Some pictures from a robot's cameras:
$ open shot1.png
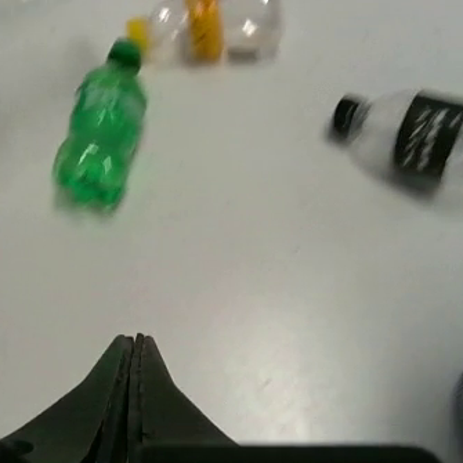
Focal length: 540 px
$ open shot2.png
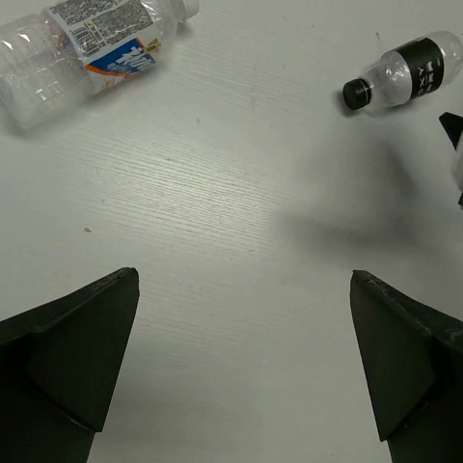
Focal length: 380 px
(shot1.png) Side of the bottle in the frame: left.
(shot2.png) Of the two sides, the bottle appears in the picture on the right.
